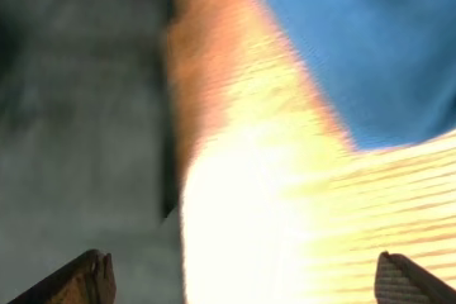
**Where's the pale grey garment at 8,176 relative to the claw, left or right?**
left

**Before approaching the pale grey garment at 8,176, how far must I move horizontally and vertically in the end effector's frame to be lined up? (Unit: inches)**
4.9 inches to the left; 1.8 inches down

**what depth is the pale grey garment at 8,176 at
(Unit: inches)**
~8.5 inches

